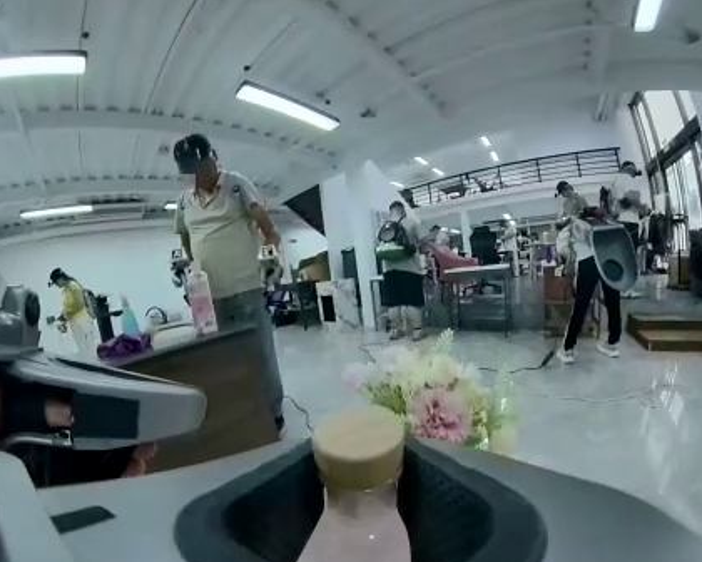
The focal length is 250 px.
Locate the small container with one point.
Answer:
(346,549)

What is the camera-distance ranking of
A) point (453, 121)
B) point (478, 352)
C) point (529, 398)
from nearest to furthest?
point (529, 398)
point (478, 352)
point (453, 121)

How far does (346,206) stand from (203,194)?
326.6cm

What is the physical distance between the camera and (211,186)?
1206mm

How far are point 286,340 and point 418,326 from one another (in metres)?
1.957

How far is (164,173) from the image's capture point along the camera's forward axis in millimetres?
3389

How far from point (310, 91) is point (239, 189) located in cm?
192.5

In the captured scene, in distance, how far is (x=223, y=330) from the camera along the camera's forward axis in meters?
0.716

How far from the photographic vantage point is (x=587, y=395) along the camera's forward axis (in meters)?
1.061

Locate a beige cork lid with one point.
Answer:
(356, 449)

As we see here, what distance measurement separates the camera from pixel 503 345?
2.143m

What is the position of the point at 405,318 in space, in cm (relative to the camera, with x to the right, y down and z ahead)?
(67.5, 46.2, 306.8)

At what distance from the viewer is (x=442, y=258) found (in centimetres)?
344.6

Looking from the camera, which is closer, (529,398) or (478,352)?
(529,398)

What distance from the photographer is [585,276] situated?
1406 millimetres

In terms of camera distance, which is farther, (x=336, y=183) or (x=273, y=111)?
(x=336, y=183)

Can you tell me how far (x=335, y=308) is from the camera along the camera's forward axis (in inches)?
146.89

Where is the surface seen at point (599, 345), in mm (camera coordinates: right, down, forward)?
(2163, 497, 1589)

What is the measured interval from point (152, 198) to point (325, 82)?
3758 mm
